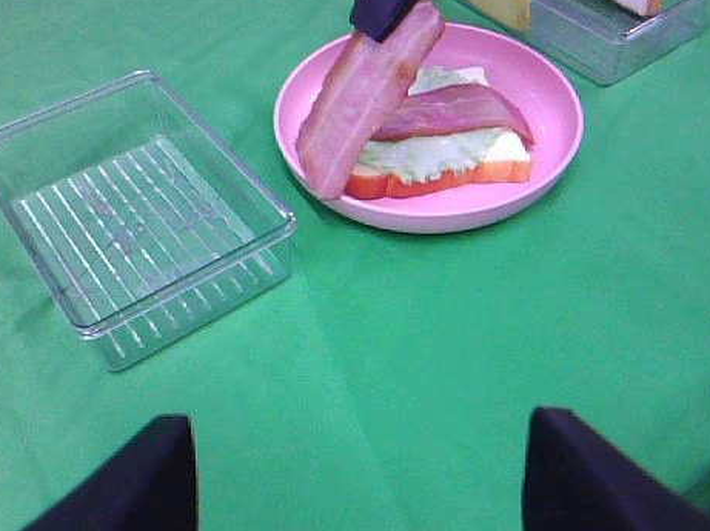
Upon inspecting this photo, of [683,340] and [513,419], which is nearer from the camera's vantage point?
[513,419]

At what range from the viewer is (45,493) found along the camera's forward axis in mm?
384

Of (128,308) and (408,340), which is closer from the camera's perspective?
(128,308)

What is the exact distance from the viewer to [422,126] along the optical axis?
51.0cm

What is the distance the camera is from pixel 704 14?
1.988 feet

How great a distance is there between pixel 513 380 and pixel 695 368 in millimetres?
101

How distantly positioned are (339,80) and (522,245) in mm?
155

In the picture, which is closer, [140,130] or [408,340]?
[408,340]

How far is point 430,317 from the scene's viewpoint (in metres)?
0.447

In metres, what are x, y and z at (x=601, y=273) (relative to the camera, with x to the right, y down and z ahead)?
(0.151, 0.005, 0.466)

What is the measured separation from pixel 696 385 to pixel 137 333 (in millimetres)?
307

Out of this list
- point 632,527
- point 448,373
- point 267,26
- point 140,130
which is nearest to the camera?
point 632,527

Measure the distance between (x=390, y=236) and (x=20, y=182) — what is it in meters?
0.254

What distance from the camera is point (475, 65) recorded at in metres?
0.582

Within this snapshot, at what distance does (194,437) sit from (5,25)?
1.500ft

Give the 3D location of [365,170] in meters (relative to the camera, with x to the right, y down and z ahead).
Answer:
(0.007, -0.062, 0.496)

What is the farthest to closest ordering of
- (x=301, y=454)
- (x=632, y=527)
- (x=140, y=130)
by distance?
1. (x=140, y=130)
2. (x=301, y=454)
3. (x=632, y=527)

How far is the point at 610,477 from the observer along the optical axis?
94mm

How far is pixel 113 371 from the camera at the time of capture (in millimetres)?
430

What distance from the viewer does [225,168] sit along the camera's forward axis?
489 millimetres

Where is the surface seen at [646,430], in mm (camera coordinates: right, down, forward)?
(152, 86, 400)

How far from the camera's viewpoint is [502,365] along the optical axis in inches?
16.73

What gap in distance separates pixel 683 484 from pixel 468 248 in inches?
7.07
